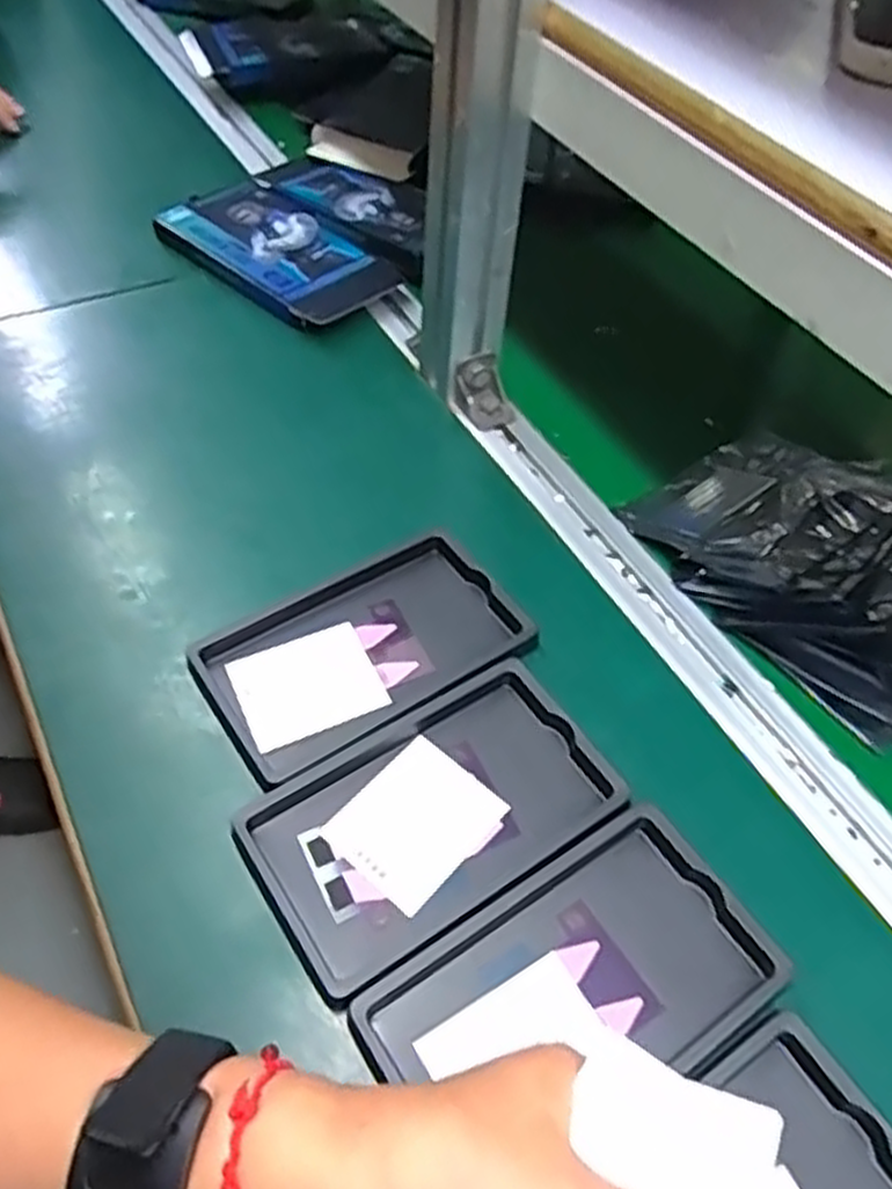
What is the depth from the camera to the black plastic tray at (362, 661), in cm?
44.9
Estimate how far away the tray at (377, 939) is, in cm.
39.2
